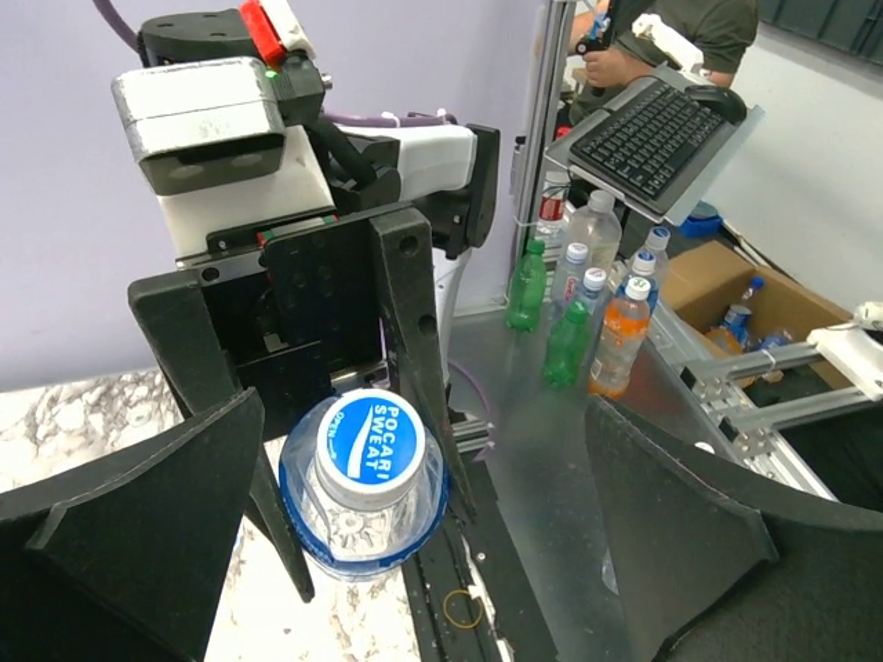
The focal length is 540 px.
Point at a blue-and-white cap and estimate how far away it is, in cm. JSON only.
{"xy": [373, 435], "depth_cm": 15.2}
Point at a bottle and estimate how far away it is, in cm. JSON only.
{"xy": [363, 475], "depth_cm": 14.6}
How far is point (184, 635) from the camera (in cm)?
10.5
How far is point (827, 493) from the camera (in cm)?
76.5
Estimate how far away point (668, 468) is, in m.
0.09
